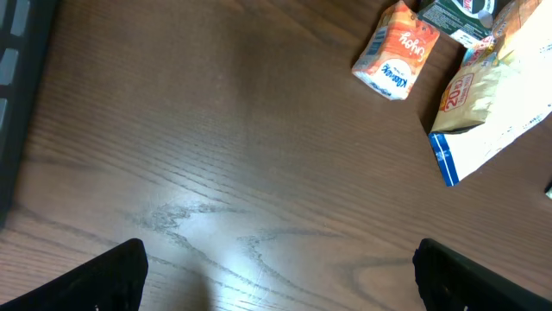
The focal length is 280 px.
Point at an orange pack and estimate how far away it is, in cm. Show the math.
Position in the image: (388, 66)
Opposite edges: (373, 37), (422, 65)
Size in the image = √((422 − 373)² + (65 − 37)²) = 56 px
Physical size ≈ 5.2 cm
Depth = focal length × physical size / size in the image = 280 × 5.2 / 56 = 26.0 cm
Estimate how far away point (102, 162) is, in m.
0.256
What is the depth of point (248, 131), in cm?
27.2
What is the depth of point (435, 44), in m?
0.286
